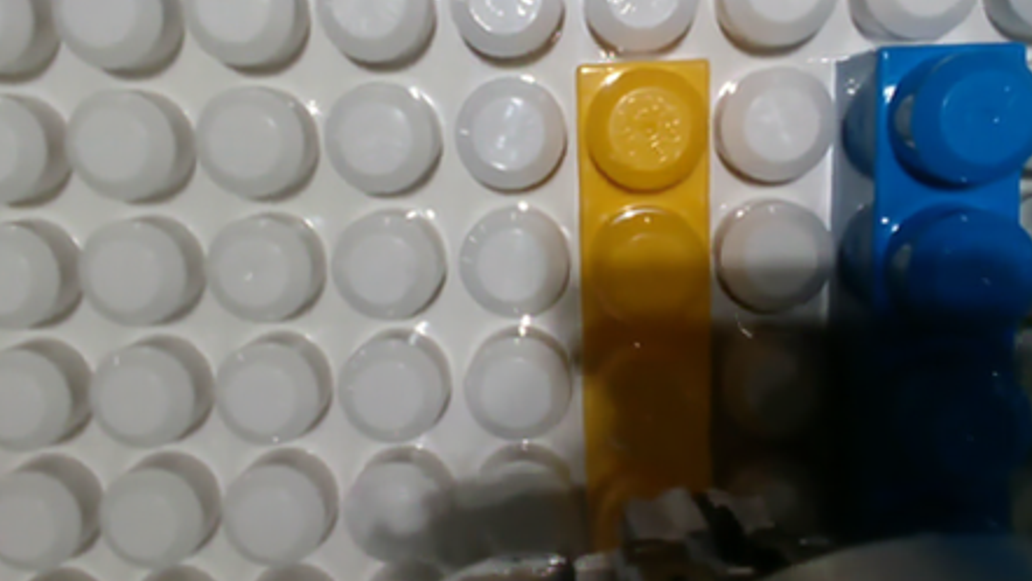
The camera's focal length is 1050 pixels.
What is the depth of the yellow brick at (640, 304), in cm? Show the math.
Physical size ≈ 3.0 cm
Edges: (583, 305), (709, 303)
Size in the image = √((709 - 583)² + (305 - 303)²) = 126 px
Distance from the camera = focal length · physical size / size in the image = 1050 · 3.0 / 126 = 25.0 cm
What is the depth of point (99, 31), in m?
0.252
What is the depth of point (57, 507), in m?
0.275
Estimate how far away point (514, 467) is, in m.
0.272
